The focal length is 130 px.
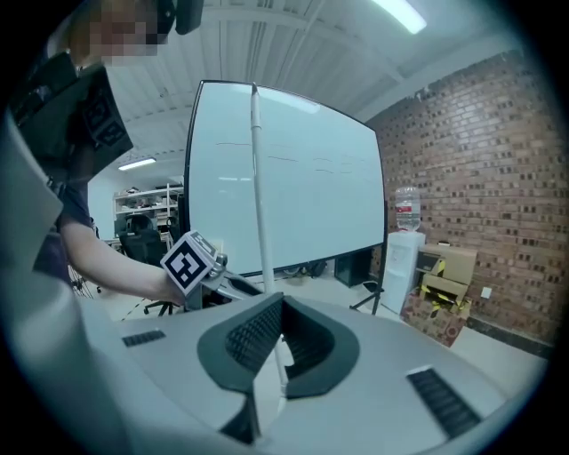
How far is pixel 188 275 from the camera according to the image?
15.7 cm

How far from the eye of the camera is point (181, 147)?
2759 mm

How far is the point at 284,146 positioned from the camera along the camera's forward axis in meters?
0.539

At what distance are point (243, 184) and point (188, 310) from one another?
436 mm

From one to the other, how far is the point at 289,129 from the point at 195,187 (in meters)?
0.478

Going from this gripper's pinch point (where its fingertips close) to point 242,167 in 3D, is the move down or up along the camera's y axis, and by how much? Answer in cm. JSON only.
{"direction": "up", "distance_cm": 27.3}

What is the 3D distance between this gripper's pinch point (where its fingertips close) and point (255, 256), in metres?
0.425

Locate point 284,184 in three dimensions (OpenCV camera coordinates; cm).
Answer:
(0.5, -16.7, 54.6)

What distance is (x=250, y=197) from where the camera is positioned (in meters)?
0.499

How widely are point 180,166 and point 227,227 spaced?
439.6 cm

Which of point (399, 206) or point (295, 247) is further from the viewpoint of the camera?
point (399, 206)

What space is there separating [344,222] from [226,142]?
0.674 metres

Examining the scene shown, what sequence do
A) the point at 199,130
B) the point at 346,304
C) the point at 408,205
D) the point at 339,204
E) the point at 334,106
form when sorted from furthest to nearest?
the point at 334,106 > the point at 346,304 > the point at 408,205 > the point at 339,204 > the point at 199,130

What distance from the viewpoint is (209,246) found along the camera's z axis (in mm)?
217

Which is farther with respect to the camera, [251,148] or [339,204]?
[339,204]

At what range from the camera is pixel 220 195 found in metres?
0.459

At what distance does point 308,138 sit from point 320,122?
0.505 feet

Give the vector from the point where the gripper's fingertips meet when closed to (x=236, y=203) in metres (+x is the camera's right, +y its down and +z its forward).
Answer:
(-0.168, -0.129, 0.375)

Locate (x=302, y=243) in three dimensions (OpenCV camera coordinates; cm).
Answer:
(8.4, 8.7, 58.6)

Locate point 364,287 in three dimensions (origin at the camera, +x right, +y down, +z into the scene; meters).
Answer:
(0.921, 0.718, 1.303)

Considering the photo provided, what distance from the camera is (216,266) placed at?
208 mm

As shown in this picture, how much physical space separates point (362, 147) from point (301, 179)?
0.564m

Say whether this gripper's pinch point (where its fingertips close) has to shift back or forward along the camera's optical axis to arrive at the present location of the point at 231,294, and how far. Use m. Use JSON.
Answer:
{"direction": "forward", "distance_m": 0.078}

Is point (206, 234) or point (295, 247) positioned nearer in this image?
point (206, 234)

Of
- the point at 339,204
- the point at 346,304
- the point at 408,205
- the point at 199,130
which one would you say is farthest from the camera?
the point at 346,304

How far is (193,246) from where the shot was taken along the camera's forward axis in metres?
0.167

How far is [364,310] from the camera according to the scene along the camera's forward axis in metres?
1.165
